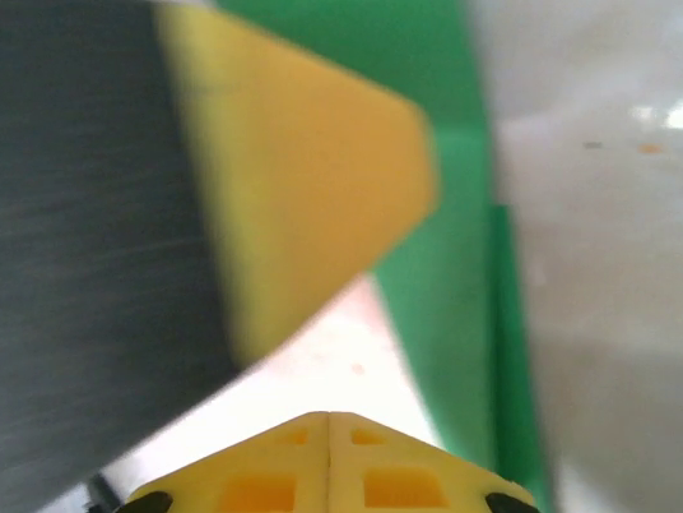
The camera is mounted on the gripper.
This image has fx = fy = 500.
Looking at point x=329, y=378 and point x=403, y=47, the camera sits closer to point x=403, y=47.
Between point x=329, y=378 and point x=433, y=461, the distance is 0.067 m.
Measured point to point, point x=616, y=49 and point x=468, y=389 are 0.065 m apart.
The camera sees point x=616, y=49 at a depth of 0.070 m.
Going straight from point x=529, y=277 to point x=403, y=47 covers 0.048 m.
